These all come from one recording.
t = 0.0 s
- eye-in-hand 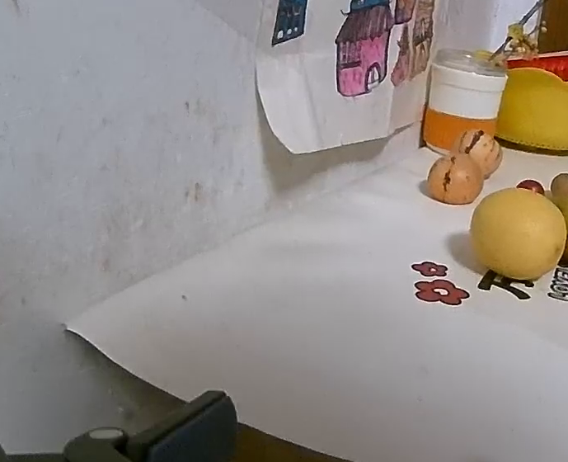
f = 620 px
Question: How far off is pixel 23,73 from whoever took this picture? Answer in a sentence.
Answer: From the look of it, pixel 23,73 is 23.3 centimetres from the camera.

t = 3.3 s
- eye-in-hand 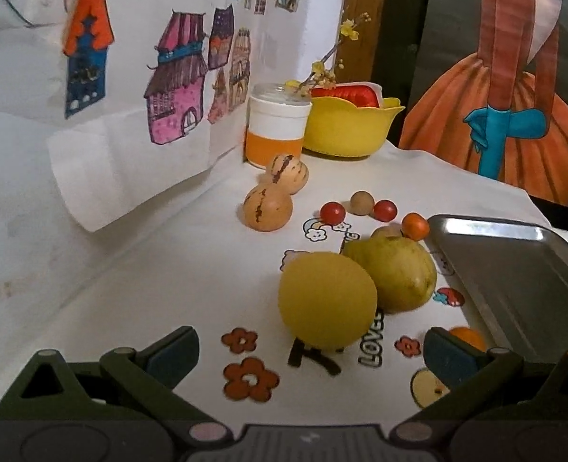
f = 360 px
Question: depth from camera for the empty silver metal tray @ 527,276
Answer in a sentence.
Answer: The distance between the lens and the empty silver metal tray @ 527,276 is 29.9 centimetres.

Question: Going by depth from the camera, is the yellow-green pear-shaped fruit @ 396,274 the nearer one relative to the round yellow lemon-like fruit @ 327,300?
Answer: No

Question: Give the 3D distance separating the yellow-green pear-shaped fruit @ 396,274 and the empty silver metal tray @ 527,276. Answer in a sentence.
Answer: Measured in 3D, the distance from the yellow-green pear-shaped fruit @ 396,274 to the empty silver metal tray @ 527,276 is 19.7 centimetres.

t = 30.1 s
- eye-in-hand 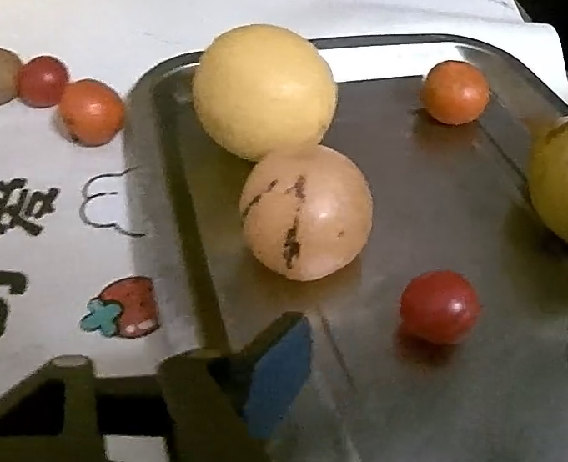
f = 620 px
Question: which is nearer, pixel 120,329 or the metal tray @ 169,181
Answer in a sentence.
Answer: When pixel 120,329 and the metal tray @ 169,181 are compared by distance to the camera, the closer is pixel 120,329.

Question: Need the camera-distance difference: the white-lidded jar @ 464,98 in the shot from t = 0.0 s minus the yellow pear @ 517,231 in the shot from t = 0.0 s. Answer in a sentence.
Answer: The distance from the camera to the white-lidded jar @ 464,98 in the shot from t = 0.0 s exceeds that to the yellow pear @ 517,231 in the shot from t = 0.0 s by 27.4 centimetres.

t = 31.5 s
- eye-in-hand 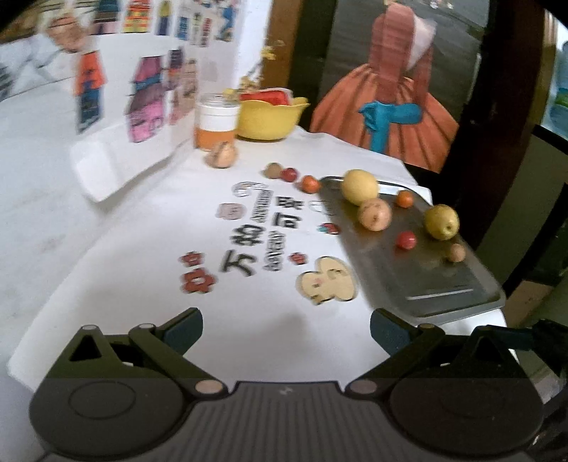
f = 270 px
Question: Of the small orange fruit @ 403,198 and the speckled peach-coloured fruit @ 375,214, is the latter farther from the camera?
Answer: No

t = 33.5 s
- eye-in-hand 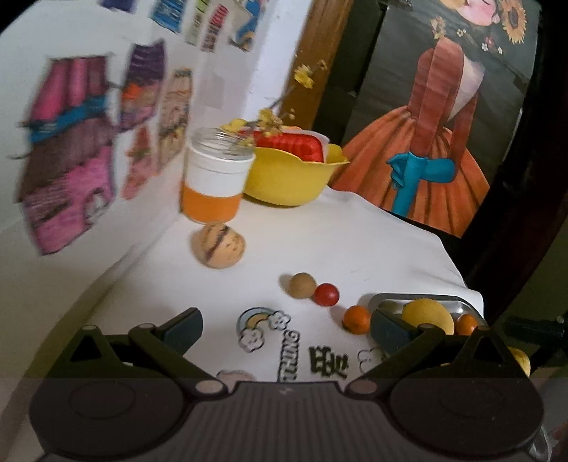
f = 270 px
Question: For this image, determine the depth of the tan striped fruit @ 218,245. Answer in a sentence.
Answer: Relative to the camera, the tan striped fruit @ 218,245 sits at a depth of 24.1 centimetres.

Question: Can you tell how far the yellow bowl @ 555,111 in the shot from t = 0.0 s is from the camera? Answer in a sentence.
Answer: The camera sees the yellow bowl @ 555,111 in the shot from t = 0.0 s at a depth of 63.5 centimetres.

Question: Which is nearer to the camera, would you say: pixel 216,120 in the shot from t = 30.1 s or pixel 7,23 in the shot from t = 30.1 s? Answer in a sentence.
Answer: The nearer to the camera, of pixel 216,120 in the shot from t = 30.1 s and pixel 7,23 in the shot from t = 30.1 s, is pixel 216,120 in the shot from t = 30.1 s.

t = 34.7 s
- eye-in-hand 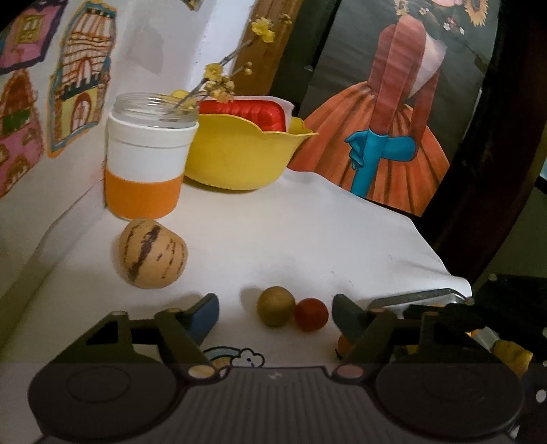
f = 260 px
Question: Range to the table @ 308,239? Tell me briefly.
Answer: The scene depth at the table @ 308,239 is 28.7 centimetres.

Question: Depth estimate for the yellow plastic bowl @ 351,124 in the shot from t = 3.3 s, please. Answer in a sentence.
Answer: From the look of it, the yellow plastic bowl @ 351,124 in the shot from t = 3.3 s is 49.0 centimetres from the camera.

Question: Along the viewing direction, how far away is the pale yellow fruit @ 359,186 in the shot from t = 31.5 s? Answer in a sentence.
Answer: The pale yellow fruit @ 359,186 in the shot from t = 31.5 s has a depth from the camera of 36.5 centimetres.

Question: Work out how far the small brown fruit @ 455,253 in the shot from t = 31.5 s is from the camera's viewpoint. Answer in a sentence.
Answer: The camera sees the small brown fruit @ 455,253 in the shot from t = 31.5 s at a depth of 30.5 centimetres.

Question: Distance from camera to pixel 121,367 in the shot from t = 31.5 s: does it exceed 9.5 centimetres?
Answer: No

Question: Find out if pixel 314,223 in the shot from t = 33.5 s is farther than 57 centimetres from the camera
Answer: No

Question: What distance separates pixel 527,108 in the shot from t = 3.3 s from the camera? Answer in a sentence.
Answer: Pixel 527,108 in the shot from t = 3.3 s has a depth from the camera of 74.5 centimetres.

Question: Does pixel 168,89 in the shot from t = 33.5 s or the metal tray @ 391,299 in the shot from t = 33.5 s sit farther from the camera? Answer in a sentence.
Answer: Comparing the metal tray @ 391,299 in the shot from t = 33.5 s and pixel 168,89 in the shot from t = 33.5 s, the more distant object is the metal tray @ 391,299 in the shot from t = 33.5 s.

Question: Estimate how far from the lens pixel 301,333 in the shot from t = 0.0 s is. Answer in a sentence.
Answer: The distance between the lens and pixel 301,333 in the shot from t = 0.0 s is 28.7 centimetres.

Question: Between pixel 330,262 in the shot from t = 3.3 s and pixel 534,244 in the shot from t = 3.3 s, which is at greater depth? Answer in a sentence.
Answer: Between pixel 534,244 in the shot from t = 3.3 s and pixel 330,262 in the shot from t = 3.3 s, the one that lies farther from the camera is pixel 534,244 in the shot from t = 3.3 s.

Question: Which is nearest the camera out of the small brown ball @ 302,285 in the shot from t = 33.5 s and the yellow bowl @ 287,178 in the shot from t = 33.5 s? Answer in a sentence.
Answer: Of the small brown ball @ 302,285 in the shot from t = 33.5 s and the yellow bowl @ 287,178 in the shot from t = 33.5 s, the shallower in depth is the small brown ball.

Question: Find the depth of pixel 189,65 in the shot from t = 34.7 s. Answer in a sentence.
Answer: Pixel 189,65 in the shot from t = 34.7 s is at a depth of 33.8 centimetres.

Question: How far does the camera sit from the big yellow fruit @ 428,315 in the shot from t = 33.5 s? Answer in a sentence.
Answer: The camera sees the big yellow fruit @ 428,315 in the shot from t = 33.5 s at a depth of 22.2 centimetres.

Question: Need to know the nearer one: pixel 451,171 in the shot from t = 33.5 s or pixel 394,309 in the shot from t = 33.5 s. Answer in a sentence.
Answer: Measured from the camera, the closer of pixel 451,171 in the shot from t = 33.5 s and pixel 394,309 in the shot from t = 33.5 s is pixel 394,309 in the shot from t = 33.5 s.

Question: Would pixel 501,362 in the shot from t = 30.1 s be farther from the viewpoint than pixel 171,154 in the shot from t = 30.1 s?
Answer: No

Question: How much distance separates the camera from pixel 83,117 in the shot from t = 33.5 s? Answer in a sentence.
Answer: The camera sees pixel 83,117 in the shot from t = 33.5 s at a depth of 9.9 centimetres.

